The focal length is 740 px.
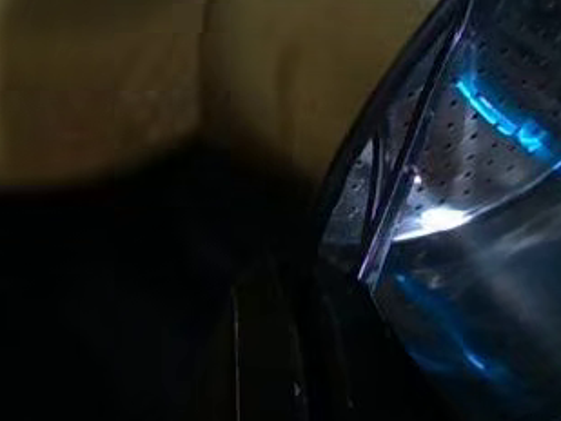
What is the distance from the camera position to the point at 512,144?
0.677 feet

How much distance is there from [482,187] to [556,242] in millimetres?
27

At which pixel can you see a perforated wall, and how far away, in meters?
(558, 35), 0.192 meters

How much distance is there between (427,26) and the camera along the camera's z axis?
3.27 inches

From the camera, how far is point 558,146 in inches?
8.29

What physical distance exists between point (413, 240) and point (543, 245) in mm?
38

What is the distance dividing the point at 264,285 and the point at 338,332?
1.2 cm

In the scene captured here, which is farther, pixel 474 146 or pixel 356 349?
pixel 474 146

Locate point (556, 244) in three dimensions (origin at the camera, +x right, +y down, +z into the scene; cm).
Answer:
(7.8, 0.9, 21.3)

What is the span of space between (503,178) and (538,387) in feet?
0.188

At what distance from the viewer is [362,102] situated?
0.088 metres

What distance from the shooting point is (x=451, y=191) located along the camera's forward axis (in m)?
0.205

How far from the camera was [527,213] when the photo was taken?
21.3 cm

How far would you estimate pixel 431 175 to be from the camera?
199 mm

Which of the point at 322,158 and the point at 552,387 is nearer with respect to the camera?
the point at 322,158

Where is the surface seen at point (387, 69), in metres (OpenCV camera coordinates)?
(0.012, -0.017, 0.086)

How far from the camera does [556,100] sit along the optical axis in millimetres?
203
